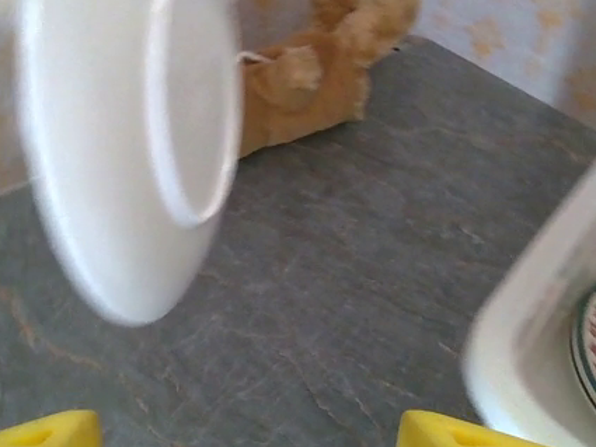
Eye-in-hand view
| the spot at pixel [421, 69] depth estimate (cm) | 69.0 |
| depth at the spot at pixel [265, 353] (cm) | 40.0 |
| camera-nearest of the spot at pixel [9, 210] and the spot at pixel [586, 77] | spot at pixel [9, 210] |
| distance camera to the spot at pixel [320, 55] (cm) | 52.8 |
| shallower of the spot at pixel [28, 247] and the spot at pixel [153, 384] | spot at pixel [153, 384] |
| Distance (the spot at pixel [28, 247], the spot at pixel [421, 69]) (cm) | 49.6 |
